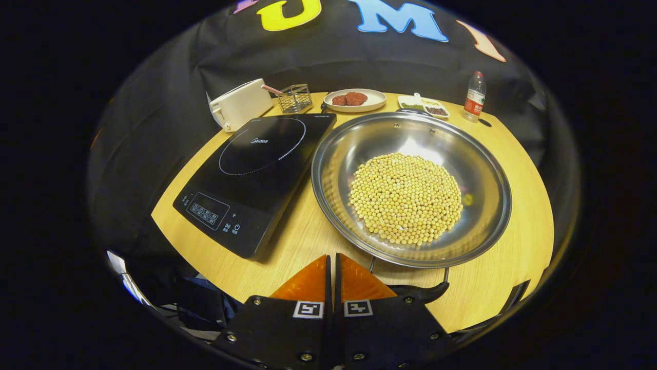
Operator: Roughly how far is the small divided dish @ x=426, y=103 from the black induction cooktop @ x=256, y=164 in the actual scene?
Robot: That's roughly 57.7 centimeters.
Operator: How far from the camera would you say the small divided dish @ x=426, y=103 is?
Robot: 43.2 centimeters from the camera.
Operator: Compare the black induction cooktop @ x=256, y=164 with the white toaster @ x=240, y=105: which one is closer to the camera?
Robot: The black induction cooktop, I think.
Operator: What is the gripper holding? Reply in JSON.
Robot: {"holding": null}
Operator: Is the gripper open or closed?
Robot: Almost fully closed
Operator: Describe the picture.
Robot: A robot gripper faces a wooden table with a black induction cooktop, a steel pan of pale yellow beans, a white toaster, a bottle and some small dishes, against a black cloth backdrop with colorful letters.
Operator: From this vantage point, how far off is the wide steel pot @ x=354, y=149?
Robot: It's 26.9 centimeters away.
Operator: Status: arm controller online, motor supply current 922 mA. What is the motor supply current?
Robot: The motor supply current is 922 mA.
